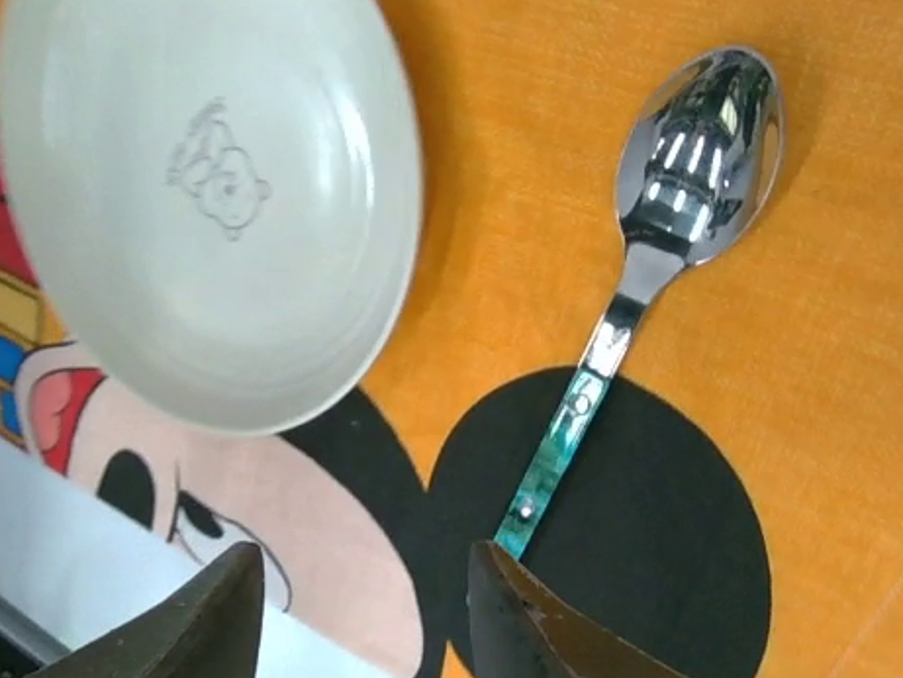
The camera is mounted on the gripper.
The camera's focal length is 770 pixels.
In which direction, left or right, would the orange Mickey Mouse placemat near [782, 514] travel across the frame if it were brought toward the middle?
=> Left.
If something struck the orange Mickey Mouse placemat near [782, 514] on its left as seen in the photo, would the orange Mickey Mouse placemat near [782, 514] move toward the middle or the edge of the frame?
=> The edge.
